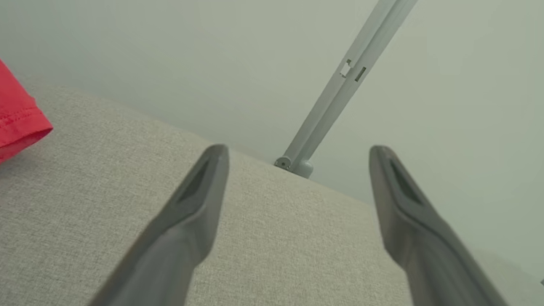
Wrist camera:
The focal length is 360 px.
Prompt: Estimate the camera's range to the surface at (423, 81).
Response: 756mm

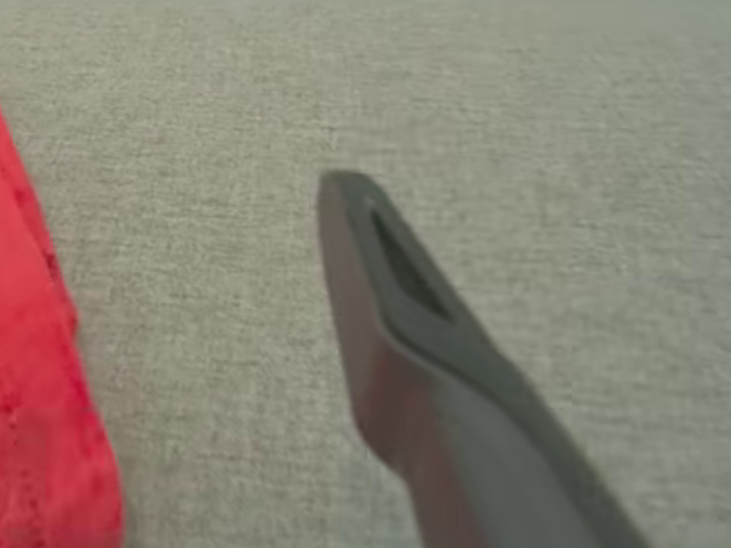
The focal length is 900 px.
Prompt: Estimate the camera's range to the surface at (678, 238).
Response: 196mm

